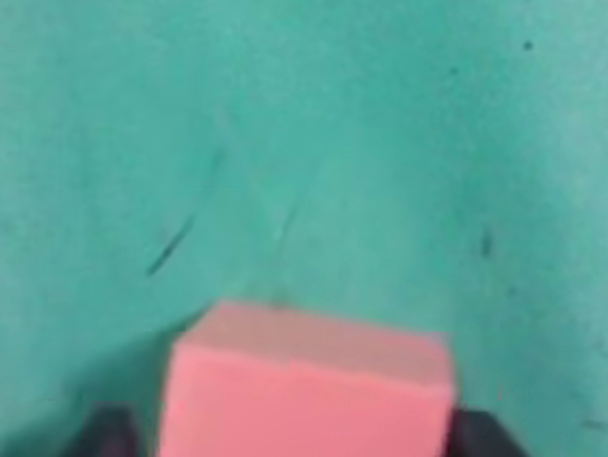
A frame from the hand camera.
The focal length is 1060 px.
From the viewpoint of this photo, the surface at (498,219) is 14.0 cm away.
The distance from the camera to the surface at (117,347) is 14.3 cm.
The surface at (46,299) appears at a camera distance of 14.3 cm.
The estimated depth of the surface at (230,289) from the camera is 14.1 cm.
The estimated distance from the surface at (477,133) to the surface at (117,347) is 5.6 cm.
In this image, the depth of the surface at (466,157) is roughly 13.9 cm.
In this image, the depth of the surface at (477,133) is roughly 13.9 cm.
